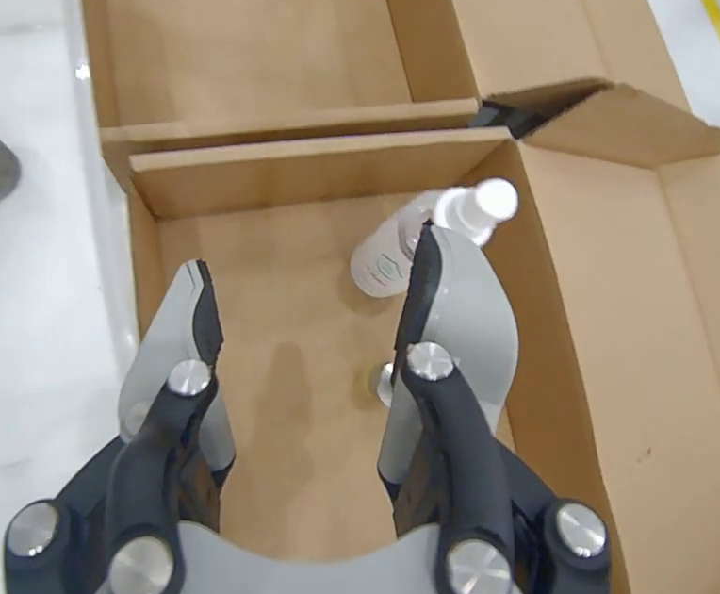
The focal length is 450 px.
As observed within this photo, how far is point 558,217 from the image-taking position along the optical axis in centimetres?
26.7

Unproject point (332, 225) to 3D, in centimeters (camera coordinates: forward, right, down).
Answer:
(29.2, -2.1, -4.6)

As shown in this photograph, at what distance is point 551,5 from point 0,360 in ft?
1.520

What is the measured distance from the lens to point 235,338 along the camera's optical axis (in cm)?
26.6

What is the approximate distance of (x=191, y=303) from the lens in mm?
102

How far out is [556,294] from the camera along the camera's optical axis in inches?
10.06

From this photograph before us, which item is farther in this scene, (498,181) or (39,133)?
(39,133)

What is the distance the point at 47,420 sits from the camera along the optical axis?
23.9cm

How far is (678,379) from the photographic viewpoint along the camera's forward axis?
323 mm

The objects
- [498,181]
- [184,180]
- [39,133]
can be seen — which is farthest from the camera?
[39,133]

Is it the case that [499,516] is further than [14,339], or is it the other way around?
[14,339]

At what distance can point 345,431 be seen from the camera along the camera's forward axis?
277 mm

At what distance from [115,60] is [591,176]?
0.324 m

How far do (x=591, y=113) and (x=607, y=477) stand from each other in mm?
201

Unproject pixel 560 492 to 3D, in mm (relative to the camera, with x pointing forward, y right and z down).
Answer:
(276, 117, 115)

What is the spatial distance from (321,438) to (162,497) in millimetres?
214

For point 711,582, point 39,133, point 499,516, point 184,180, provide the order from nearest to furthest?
point 499,516 < point 184,180 < point 39,133 < point 711,582

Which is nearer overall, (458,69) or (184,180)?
(184,180)

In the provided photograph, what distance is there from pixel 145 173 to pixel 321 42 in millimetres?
177

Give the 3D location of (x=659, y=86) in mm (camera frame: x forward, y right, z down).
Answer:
(391, 265, -186)

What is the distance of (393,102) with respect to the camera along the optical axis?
317 mm

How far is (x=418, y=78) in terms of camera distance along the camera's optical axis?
1.007 ft

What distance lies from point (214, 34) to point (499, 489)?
1.063 ft
